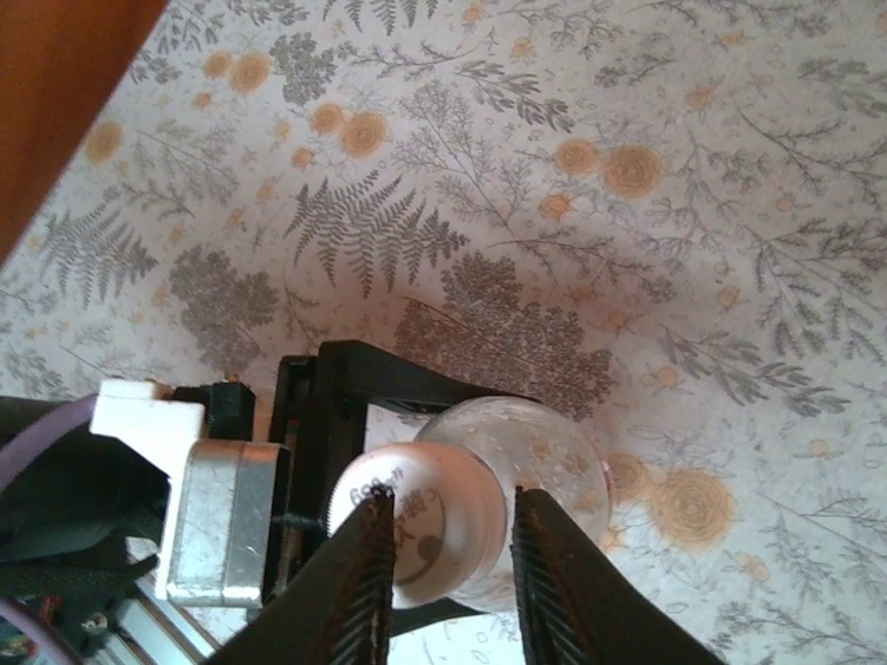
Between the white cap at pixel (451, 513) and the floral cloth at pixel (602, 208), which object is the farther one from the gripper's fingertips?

The floral cloth

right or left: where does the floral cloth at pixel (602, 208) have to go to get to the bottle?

Left

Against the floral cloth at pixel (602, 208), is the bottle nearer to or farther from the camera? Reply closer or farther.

Closer

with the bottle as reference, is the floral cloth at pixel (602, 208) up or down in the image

Up

